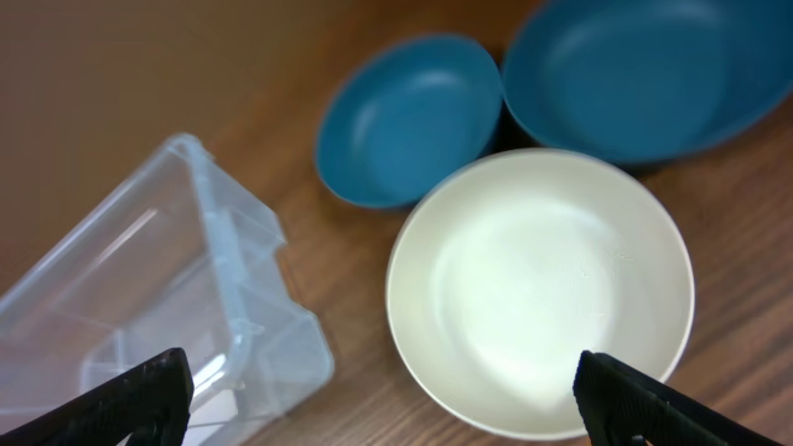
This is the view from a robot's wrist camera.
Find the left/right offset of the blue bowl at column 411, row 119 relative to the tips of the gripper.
1.8 cm right.

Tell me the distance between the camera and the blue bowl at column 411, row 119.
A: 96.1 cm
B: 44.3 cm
B

